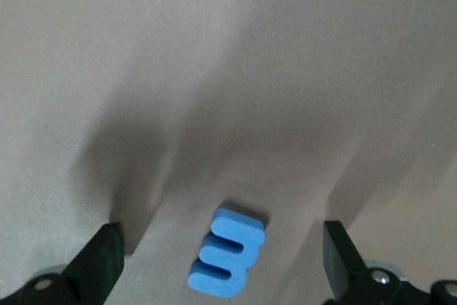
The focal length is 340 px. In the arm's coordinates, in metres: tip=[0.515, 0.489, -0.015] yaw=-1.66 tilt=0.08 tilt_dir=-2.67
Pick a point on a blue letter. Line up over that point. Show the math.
Blue letter: pixel (228, 253)
Spot straight below the gripper: (223, 227)
Gap right in the image ~ 0.002 m
Gap up in the image ~ -0.002 m
Image right, in the arm's axes = (cos(yaw), sin(yaw)) = (cos(-1.66), sin(-1.66)) = (-0.089, -0.996)
Image up, in the arm's axes = (-sin(yaw), cos(yaw)) = (0.996, -0.089)
Move = gap right * image right + gap up * image up = 0.002 * (-0.089, -0.996) + (-0.002) * (0.996, -0.089) = (-0.002, -0.002) m
Goal = tip + move = (0.515, 0.489) + (-0.002, -0.002) = (0.513, 0.487) m
Length of the move = sqrt((-0.002)**2 + (-0.002)**2) = 0.003 m
Lined up before moving (within 0.02 m)? 0.003 < 0.02, so yes
